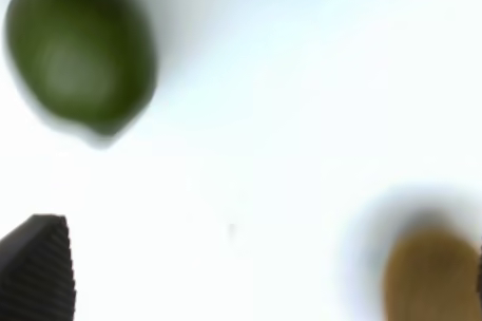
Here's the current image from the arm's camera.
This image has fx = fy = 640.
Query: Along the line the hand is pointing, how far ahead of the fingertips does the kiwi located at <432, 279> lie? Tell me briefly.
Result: 143mm from the fingertips.
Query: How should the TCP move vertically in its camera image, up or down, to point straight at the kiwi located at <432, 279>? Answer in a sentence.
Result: Shift down, then it points at the kiwi located at <432, 279>.
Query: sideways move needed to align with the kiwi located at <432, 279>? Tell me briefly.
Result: 81mm to the right or so.
